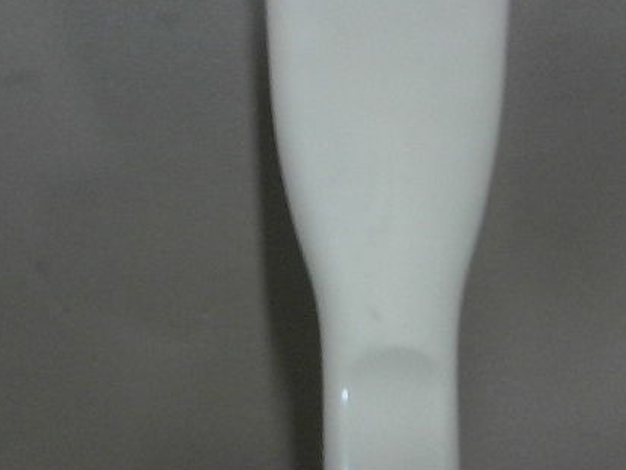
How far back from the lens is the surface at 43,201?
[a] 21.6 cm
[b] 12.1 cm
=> a
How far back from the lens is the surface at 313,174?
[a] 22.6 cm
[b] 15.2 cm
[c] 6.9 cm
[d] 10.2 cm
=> b
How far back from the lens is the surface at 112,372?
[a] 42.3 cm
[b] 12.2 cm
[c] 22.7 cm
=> c
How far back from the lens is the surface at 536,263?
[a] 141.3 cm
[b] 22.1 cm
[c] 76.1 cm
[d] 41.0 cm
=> b
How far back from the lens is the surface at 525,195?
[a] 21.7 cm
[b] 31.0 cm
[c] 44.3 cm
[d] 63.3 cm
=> a
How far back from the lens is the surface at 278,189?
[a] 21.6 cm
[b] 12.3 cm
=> a
